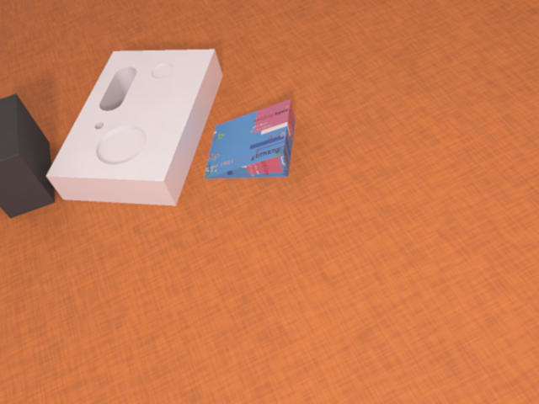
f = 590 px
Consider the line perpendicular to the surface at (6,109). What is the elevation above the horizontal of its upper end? 90 degrees
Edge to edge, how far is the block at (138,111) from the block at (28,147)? 0.9 cm
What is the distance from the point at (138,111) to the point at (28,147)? 11.7 cm
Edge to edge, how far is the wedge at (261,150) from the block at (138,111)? 1.3 cm
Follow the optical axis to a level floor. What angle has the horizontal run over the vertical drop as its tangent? 39 degrees
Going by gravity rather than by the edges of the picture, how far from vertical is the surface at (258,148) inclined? 70 degrees
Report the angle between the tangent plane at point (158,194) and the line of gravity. 0 degrees
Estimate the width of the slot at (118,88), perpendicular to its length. 2.8 cm
